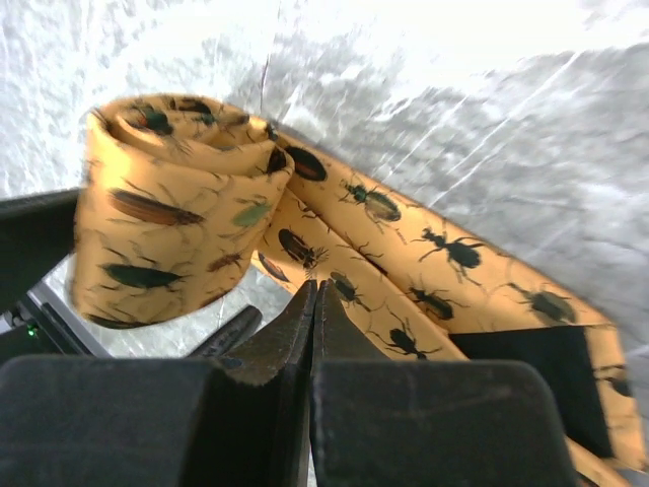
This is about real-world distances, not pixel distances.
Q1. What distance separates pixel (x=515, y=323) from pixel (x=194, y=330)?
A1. 208 millimetres

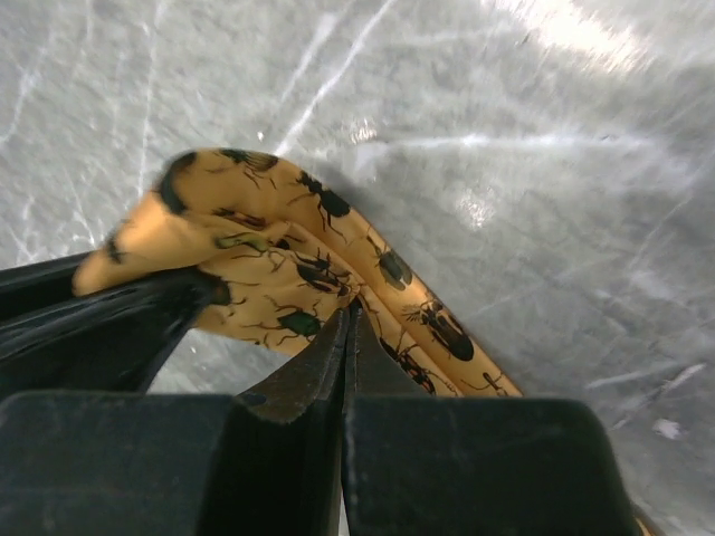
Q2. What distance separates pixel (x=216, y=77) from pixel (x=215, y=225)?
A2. 94 millimetres

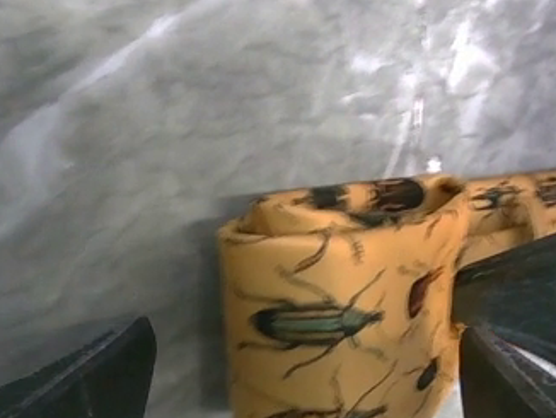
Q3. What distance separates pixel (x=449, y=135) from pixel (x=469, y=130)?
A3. 11 millimetres

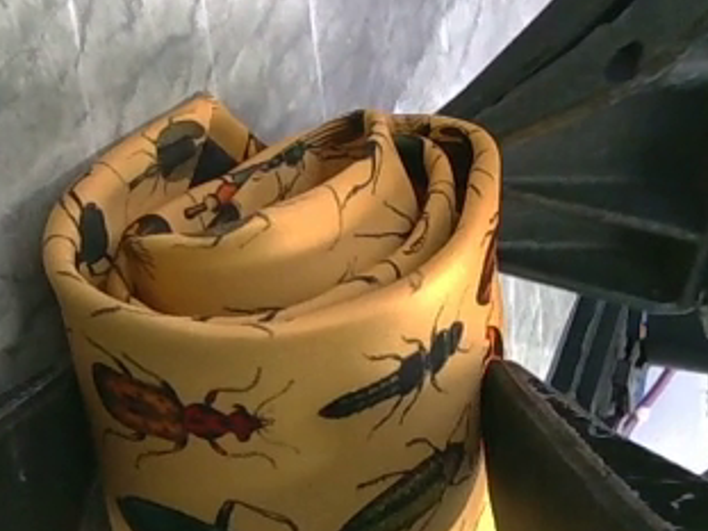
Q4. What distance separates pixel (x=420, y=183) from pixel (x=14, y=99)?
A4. 63 millimetres

